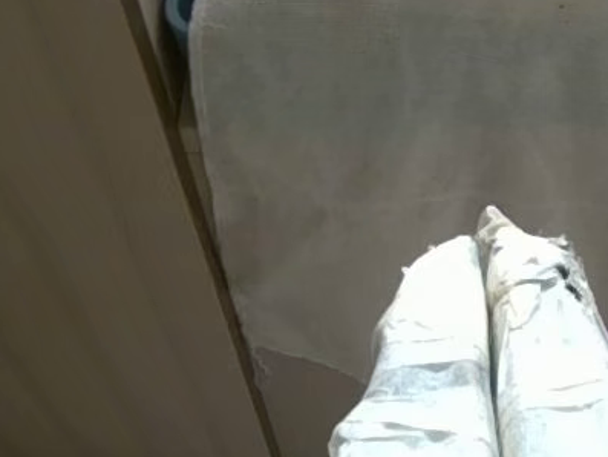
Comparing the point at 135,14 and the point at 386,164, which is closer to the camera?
the point at 135,14

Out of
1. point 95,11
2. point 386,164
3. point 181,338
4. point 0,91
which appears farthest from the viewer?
point 181,338

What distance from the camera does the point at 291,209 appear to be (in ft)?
1.379

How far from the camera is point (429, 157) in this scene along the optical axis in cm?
39.3

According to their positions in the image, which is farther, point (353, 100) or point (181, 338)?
point (181, 338)

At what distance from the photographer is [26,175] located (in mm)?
405

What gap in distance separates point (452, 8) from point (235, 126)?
97 millimetres

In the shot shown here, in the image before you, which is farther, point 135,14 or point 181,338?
point 181,338

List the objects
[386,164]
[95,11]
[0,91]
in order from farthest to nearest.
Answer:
[386,164] > [0,91] > [95,11]

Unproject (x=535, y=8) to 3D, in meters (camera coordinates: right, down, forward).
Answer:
(0.081, -0.076, 0.344)

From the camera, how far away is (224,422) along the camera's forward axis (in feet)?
1.891

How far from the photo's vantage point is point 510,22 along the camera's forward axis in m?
0.347

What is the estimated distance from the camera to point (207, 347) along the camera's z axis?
505 millimetres

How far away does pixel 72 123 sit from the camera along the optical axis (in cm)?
37.8

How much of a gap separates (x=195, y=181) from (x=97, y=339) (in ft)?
0.431

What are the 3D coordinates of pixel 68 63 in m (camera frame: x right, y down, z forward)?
(-0.081, -0.056, 0.354)

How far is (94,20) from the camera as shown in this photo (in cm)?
33.8

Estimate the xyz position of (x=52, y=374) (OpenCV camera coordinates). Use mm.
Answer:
(-135, 80, 538)

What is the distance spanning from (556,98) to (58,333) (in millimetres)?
277

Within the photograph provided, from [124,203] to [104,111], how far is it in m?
0.054

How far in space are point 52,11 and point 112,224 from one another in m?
0.115

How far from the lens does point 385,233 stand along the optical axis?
0.423m

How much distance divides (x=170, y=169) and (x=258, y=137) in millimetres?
36
